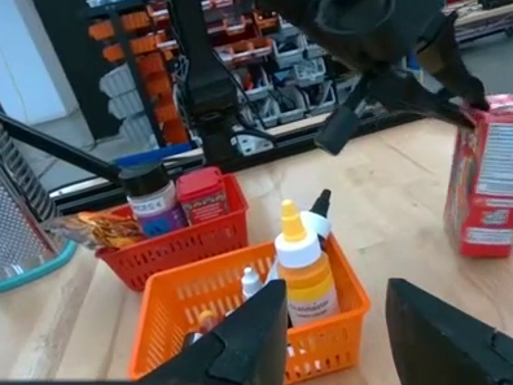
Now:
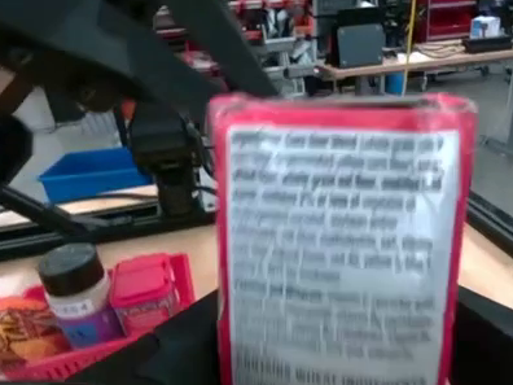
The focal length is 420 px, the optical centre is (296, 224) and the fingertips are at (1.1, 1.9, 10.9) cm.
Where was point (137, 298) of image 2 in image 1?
[199, 193]
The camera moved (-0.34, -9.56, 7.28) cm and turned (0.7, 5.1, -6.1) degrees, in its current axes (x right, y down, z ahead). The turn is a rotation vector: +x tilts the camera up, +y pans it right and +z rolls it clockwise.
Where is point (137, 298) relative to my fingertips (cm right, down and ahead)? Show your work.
In image 1: (199, 193)
Lens distortion: small
With the camera's turn undone = (199, 193) rotated by (-0.7, -5.1, 6.1) degrees = (163, 185)
Shift in y = 185 - 298 = -113 px
Pixels from centre = 185 - 224 = -39 px
Depth = (focal length * move down - pixels from centre * move ahead) / shift = (420 * (-9.56) - (-39) * 7.28) / (-113) = (-4015.2 - (-283.92)) / (-113) = -3731.28 / (-113) = 33.0 cm
Right of the camera = (x - centre x) * depth / focal length = (137 - 296) * 33.0 / 420 = -12.5 cm
Down from the camera = (y - centre y) * depth / focal length = (298 - 224) * 33.0 / 420 = 5.8 cm
Offset = (right, down, depth) - fingertips = (-12.5, 5.8, 33.0) - (1.1, 1.9, 10.9) = (-13.6, 3.9, 22.1) cm
Between the fingers? no
